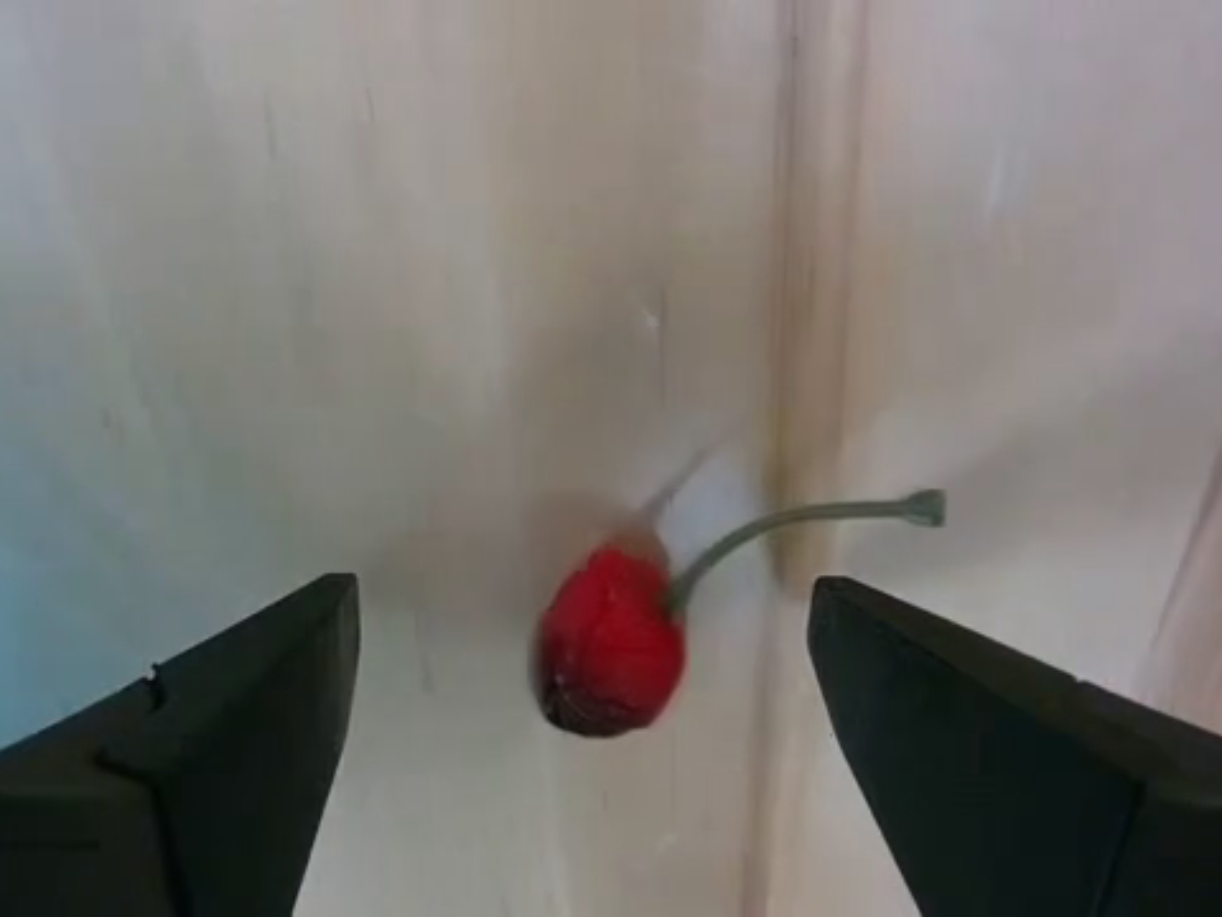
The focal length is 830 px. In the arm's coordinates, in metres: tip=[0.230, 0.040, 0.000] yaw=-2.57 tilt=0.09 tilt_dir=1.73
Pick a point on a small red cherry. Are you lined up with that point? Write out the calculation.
Small red cherry: pixel (612, 635)
Going straight down, the gripper lands at: (589, 611)
Gap right in the image ≈ 0.003 m
Gap up in the image ≈ 0.001 m
Image right, in the arm's axes = (cos(yaw), sin(yaw)) = (cos(-2.57), sin(-2.57)) = (-0.841, -0.541)
Image up, in the arm's axes = (-sin(yaw), cos(yaw)) = (0.541, -0.841)
Move = gap right × image right + gap up × image up = 0.003 × (-0.841, -0.541) + 0.001 × (0.541, -0.841) = (-0.002, -0.002) m
New position = tip + move = (0.230, 0.040) + (-0.002, -0.002) = (0.228, 0.038) m
Length of the move = √((-0.002)² + (-0.002)²) = 0.003 m
Lined up (within 0.02 m)? 0.003 < 0.02, so yes
